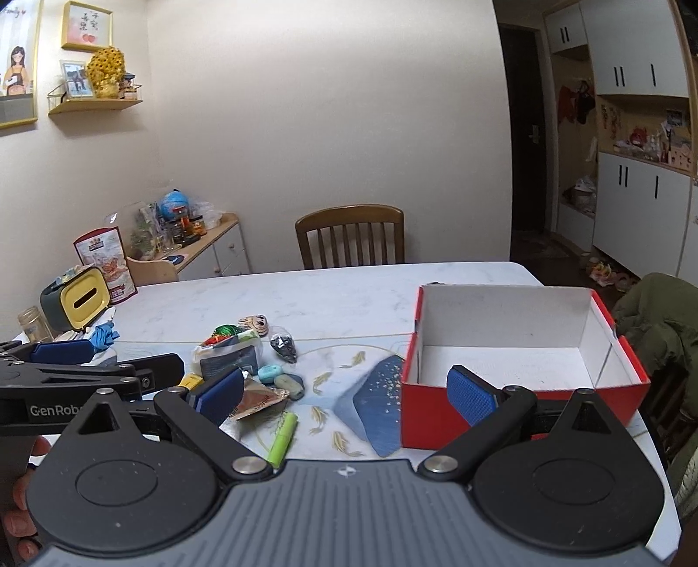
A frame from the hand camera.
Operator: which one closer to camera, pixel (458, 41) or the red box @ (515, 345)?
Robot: red box @ (515, 345)
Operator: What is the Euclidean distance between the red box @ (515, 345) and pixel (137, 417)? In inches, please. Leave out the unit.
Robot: 20.1
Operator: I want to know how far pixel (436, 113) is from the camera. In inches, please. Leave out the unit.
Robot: 47.1
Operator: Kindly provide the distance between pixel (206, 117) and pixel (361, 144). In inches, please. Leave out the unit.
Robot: 28.6
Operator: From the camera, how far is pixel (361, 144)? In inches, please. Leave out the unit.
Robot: 50.5
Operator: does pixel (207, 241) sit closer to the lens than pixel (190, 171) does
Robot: yes
